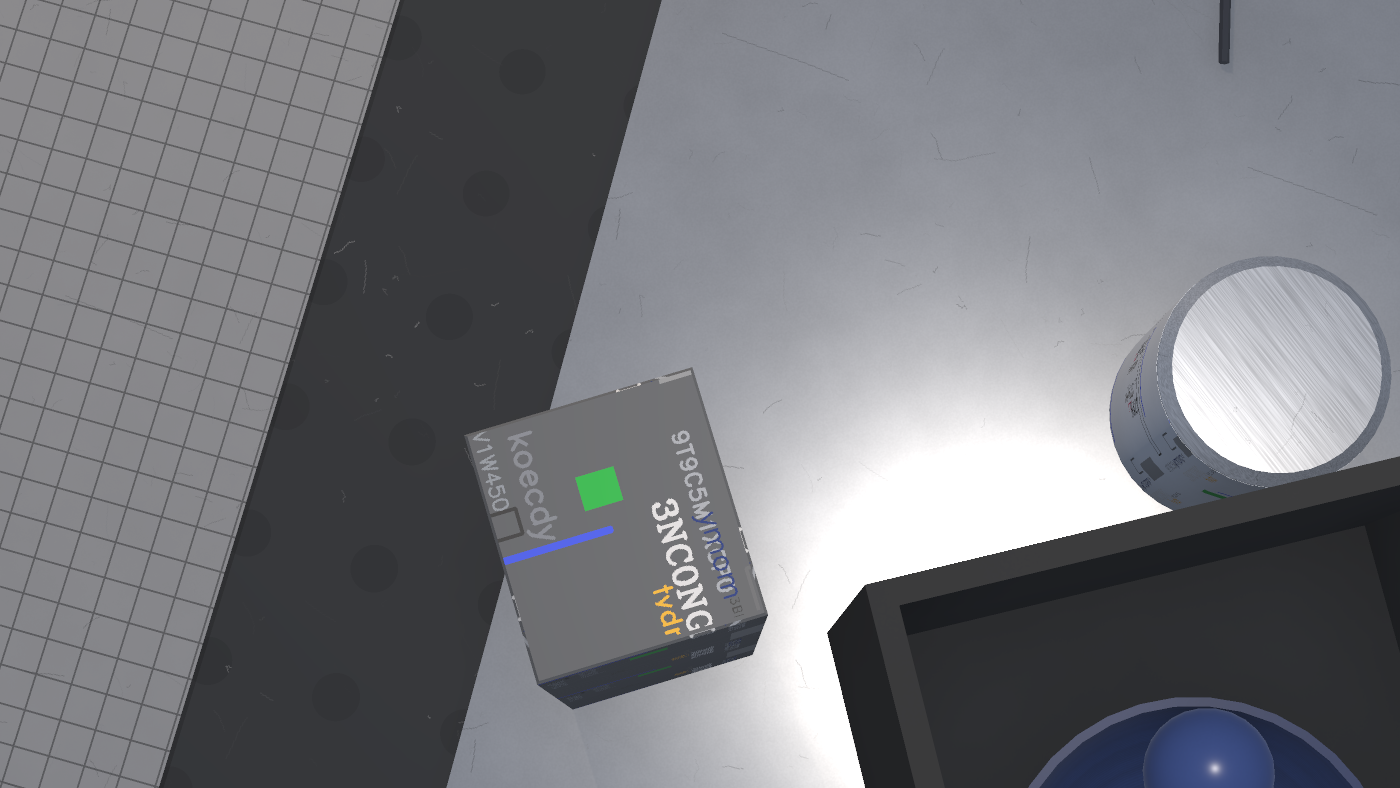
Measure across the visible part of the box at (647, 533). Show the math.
Actual size ≈ 6.5 cm
Edge pixels: (505, 576), (734, 507)
Size in pixels = sqrt((734 - 505)^2 + (576 - 507)^2) = 239 px
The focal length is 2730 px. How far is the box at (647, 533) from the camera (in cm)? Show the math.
Distance from the camera = focal length * actual size / size in pixels = 2730 * 6.5 / 239 = 74.2 cm
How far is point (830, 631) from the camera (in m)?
0.936
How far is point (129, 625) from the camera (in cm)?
167.8
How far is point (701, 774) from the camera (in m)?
0.950
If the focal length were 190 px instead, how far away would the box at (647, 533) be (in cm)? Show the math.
Distance from the camera = focal length * actual size / size in pixels = 190 * 6.5 / 239 = 5.2 cm
